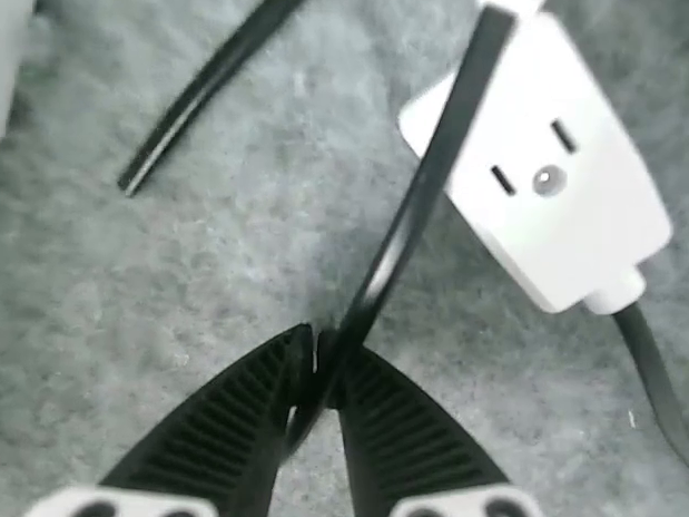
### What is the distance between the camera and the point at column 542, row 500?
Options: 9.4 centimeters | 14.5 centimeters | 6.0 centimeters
14.5 centimeters

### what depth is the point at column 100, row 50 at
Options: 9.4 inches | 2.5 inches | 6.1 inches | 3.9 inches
3.9 inches

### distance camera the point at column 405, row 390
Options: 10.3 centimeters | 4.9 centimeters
10.3 centimeters

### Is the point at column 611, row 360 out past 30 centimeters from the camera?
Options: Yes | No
No

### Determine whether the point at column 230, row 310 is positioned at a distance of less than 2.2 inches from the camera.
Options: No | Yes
No

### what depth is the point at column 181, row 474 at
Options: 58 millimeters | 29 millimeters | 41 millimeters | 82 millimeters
82 millimeters

